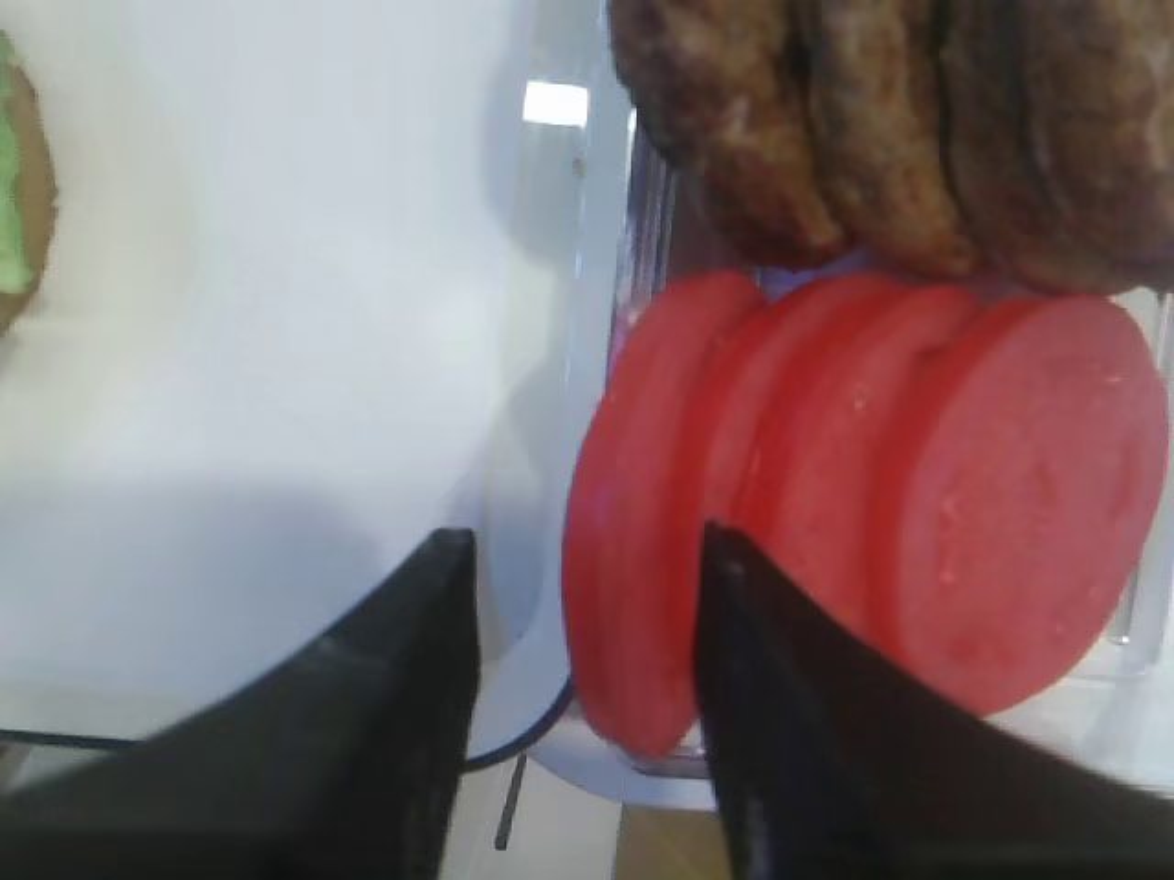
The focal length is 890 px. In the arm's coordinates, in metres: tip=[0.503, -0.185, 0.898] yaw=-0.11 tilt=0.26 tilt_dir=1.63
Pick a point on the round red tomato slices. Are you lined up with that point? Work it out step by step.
Round red tomato slices: at (863, 505)
Spot straight below the gripper: (589, 590)
Offset right in the image ≈ 0.044 m
Offset up in the image ≈ 0.007 m
Image right, in the arm's axes = (cos(yaw), sin(yaw)) = (cos(-0.11), sin(-0.11)) = (0.994, -0.110)
Image up, in the arm's axes = (-sin(yaw), cos(yaw)) = (0.110, 0.994)
Move = offset right · image right + offset up · image up = 0.044 · (0.994, -0.110) + 0.007 · (0.110, 0.994) = (0.045, 0.002) m
New position = tip + move = (0.503, -0.185) + (0.045, 0.002) = (0.548, -0.183) m
Length of the move = √(0.045² + 0.002²) = 0.045 m
Lined up (within 0.02 m)? 0.045 ≥ 0.02, so no
